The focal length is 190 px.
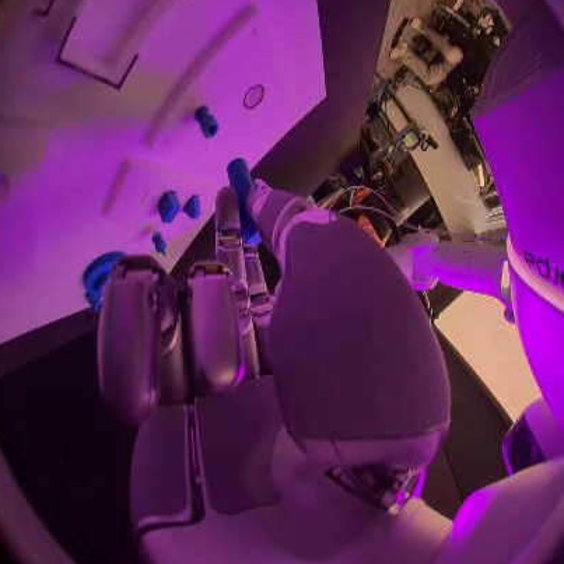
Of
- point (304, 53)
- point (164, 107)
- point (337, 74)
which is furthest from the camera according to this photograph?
point (337, 74)

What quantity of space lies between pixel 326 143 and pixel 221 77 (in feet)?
1.000

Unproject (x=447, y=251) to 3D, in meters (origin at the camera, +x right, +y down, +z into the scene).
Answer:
(0.401, -0.052, 0.345)

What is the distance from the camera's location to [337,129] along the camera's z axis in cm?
32.0

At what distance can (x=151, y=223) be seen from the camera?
18.1cm

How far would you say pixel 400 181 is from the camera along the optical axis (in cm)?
113.3

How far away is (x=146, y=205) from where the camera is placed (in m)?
0.154

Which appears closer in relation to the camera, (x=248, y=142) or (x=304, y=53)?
(x=304, y=53)

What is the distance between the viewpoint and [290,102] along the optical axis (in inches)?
6.96

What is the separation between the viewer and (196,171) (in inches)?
6.72

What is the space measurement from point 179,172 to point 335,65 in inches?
8.03

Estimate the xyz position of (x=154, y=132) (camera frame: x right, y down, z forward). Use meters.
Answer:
(-0.097, -0.087, 0.103)

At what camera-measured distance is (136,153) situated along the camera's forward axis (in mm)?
105

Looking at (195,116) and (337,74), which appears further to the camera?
(337,74)

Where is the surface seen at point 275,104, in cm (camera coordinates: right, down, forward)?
(-0.9, -15.0, 16.3)

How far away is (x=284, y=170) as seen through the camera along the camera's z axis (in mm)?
332

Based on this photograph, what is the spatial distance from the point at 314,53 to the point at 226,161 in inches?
5.34

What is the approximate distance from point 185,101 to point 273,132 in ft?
0.436

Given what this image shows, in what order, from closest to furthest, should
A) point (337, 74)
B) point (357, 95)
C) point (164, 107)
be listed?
point (164, 107)
point (337, 74)
point (357, 95)

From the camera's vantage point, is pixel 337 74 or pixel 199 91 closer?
pixel 199 91

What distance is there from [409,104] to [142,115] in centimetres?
303.8

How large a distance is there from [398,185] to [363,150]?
2.950 ft

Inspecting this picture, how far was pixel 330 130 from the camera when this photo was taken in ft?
1.004
